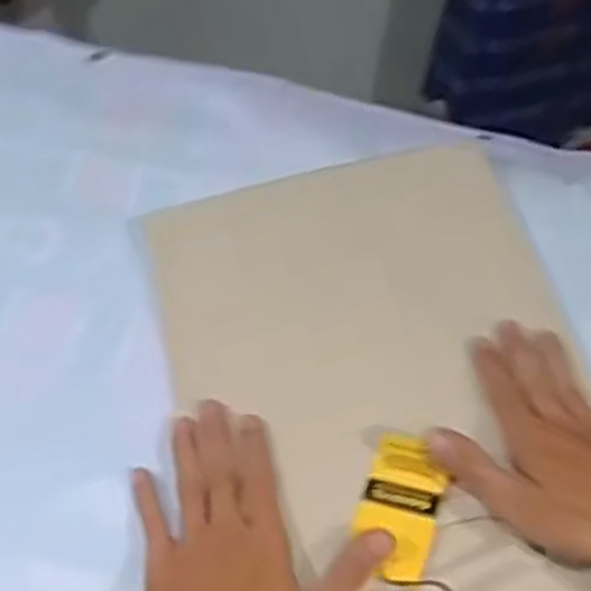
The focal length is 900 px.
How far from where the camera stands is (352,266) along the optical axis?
610mm

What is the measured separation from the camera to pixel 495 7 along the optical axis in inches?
56.85

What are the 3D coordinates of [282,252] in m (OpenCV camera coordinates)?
(-0.009, -0.029, 0.609)

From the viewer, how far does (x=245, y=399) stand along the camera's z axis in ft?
1.96

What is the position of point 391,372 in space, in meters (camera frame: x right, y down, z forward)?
(0.065, 0.053, 0.607)

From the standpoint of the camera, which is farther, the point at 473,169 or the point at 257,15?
the point at 257,15

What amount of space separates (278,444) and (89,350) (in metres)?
0.14

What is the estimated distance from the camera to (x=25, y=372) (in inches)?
23.30

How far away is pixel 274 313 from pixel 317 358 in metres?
0.04

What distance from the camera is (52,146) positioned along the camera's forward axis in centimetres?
69.2

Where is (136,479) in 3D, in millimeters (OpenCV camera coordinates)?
(-97, 112, 537)

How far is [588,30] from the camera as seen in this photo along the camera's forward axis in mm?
1579

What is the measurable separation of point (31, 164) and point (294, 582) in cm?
37.8

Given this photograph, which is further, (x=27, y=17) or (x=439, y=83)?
(x=27, y=17)

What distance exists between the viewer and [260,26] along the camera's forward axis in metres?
1.81

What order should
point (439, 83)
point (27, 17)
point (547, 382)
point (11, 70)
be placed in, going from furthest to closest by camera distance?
1. point (27, 17)
2. point (439, 83)
3. point (11, 70)
4. point (547, 382)

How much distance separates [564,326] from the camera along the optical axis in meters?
0.60

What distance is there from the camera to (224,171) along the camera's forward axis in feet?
2.26

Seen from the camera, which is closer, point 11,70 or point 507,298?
point 507,298

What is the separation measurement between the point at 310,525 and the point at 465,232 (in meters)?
0.22

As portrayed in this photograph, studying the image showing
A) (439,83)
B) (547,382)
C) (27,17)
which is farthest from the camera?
(27,17)

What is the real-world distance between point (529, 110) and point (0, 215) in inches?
47.30

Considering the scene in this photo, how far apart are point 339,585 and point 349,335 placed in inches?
7.24
